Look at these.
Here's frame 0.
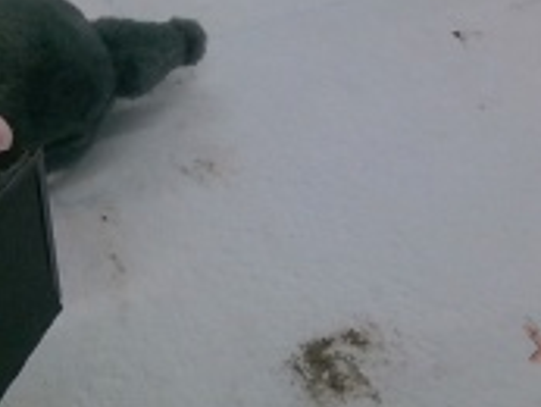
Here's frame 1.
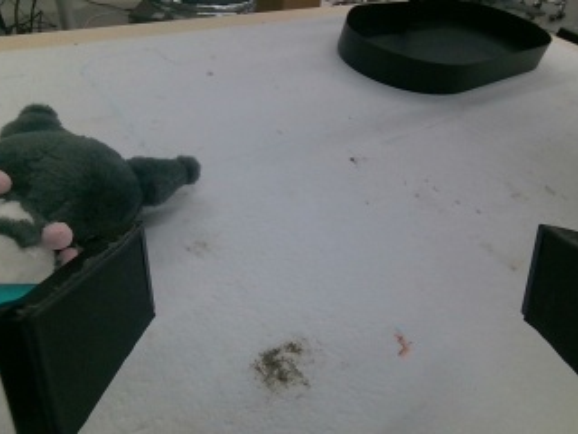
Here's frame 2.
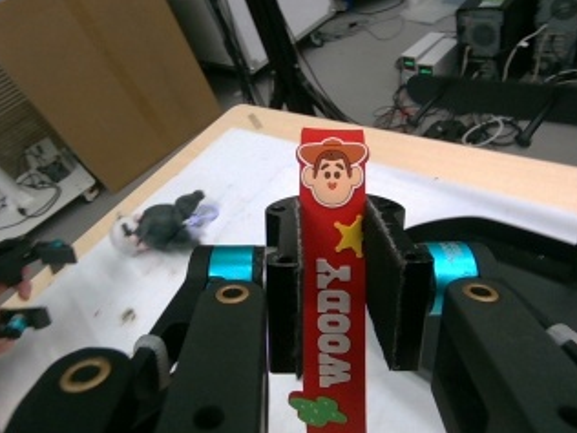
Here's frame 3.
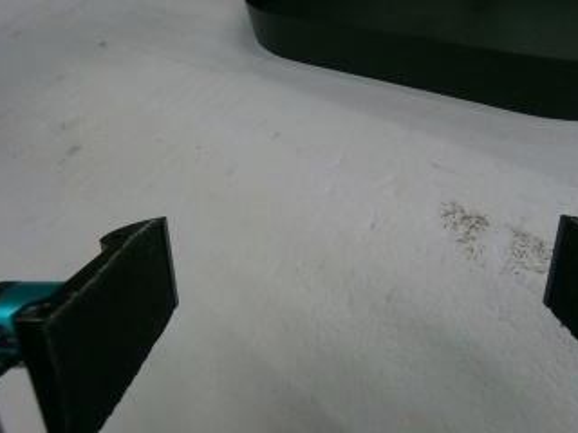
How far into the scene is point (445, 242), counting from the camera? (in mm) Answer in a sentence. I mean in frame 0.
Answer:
Point (445, 242) appears at a camera distance of 203 millimeters.
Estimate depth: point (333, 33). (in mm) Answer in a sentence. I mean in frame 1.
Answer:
Point (333, 33) appears at a camera distance of 459 millimeters.
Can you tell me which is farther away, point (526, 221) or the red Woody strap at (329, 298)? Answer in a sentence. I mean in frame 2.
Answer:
Out of point (526, 221) and the red Woody strap at (329, 298), the one further from the camera is point (526, 221).
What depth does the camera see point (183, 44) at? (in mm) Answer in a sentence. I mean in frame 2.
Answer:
The distance between the lens and point (183, 44) is 1847 millimeters.
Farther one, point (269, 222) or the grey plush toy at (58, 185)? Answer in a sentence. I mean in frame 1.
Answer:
From the camera's viewpoint, the farther of point (269, 222) and the grey plush toy at (58, 185) is point (269, 222).
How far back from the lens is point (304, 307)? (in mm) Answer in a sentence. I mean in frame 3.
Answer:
The range from the camera to point (304, 307) is 143 millimeters.
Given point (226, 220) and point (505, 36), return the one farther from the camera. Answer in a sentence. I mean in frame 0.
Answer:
Seen from the camera, of point (226, 220) and point (505, 36) the further one is point (505, 36).
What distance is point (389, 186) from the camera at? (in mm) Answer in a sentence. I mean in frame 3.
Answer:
Point (389, 186) has a depth from the camera of 170 millimeters.
